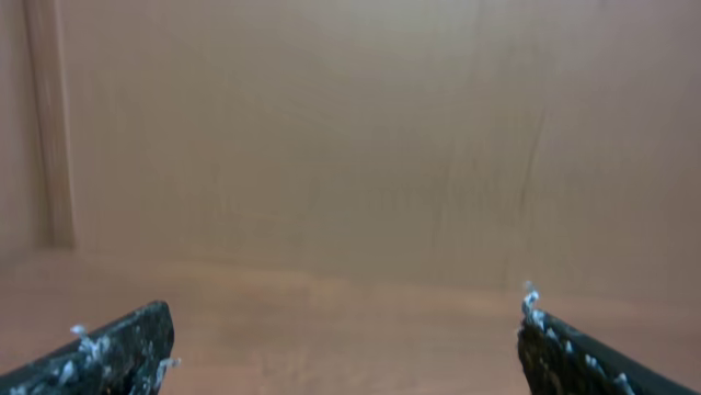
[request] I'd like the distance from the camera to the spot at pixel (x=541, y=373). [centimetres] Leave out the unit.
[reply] 8
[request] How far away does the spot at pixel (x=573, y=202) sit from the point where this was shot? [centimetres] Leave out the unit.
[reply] 64
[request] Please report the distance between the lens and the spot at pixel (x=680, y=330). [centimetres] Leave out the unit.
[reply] 61
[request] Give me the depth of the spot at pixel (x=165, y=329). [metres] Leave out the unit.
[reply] 0.09
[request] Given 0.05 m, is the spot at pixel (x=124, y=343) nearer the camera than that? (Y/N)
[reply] N.
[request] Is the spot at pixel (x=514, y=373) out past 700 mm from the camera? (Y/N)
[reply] N.
